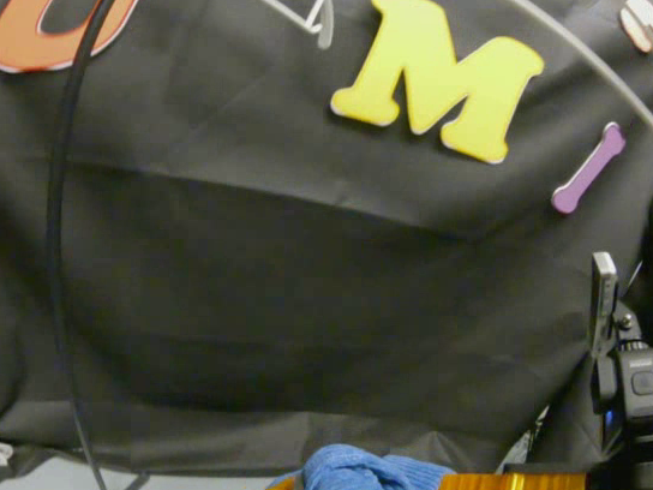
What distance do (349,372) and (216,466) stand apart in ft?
1.311

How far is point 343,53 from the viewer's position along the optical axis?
51.6 centimetres

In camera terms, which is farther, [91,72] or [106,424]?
[106,424]

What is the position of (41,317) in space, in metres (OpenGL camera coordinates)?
(-0.530, -0.124, -0.557)

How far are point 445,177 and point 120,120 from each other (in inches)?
20.89

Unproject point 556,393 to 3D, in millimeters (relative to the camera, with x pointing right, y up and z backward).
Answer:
(580, -387, -761)

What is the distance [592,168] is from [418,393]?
0.701m

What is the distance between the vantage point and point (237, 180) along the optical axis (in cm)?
55.6

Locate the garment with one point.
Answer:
[361,480]

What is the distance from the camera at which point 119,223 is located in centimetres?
52.9

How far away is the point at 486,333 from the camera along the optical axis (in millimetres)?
746

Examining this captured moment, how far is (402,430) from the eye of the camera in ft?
2.772

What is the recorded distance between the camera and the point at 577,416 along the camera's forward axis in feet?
2.343

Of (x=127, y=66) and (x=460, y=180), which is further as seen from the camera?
(x=460, y=180)

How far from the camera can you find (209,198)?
0.555 metres

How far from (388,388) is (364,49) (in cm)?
78.0

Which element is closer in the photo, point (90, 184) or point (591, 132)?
point (90, 184)

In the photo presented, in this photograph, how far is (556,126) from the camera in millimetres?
612
